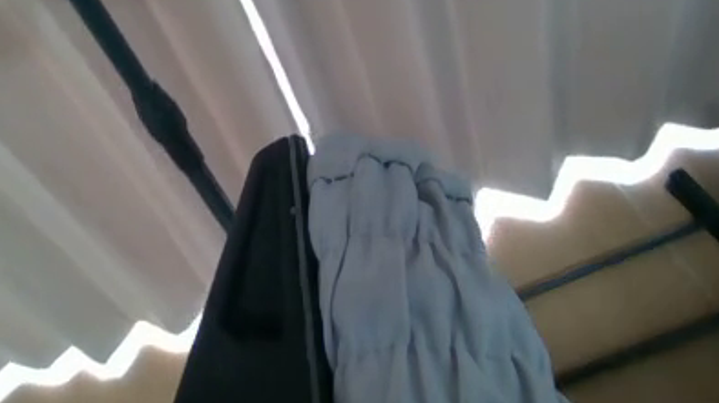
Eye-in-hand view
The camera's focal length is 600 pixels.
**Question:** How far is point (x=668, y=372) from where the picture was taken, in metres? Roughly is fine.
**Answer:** 1.04 metres.

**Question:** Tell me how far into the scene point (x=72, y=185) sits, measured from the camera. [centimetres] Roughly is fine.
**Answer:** 88 centimetres.

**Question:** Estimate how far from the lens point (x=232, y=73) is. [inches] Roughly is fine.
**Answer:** 32 inches.

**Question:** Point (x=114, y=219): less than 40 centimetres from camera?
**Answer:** No.

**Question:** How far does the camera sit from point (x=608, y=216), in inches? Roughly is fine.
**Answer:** 48 inches.

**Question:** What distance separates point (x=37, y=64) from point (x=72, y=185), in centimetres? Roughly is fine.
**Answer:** 22 centimetres.

